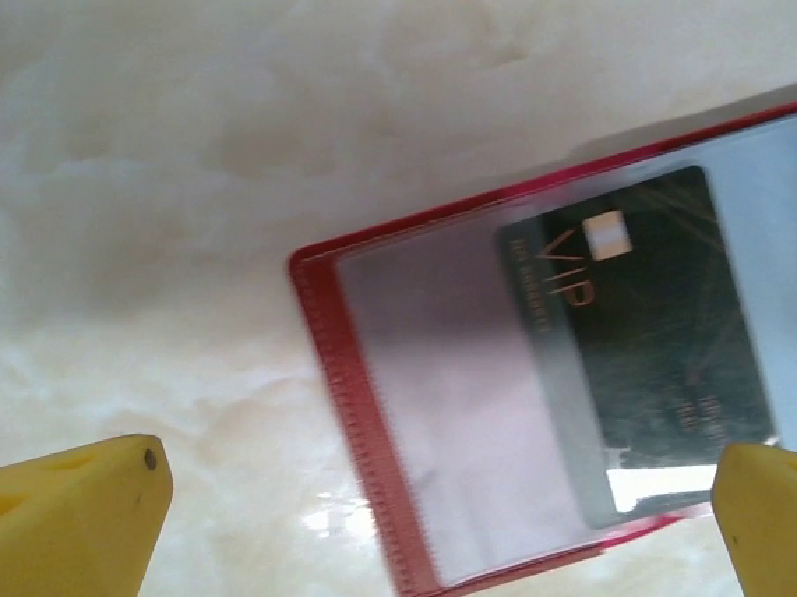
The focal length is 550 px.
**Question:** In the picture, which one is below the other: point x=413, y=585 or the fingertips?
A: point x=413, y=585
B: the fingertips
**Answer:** A

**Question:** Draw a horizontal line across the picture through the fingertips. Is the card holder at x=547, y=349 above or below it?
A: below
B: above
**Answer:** B

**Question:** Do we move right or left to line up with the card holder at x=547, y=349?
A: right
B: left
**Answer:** A

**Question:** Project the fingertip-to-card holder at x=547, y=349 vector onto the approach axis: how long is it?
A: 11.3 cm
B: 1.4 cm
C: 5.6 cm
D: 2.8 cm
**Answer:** C

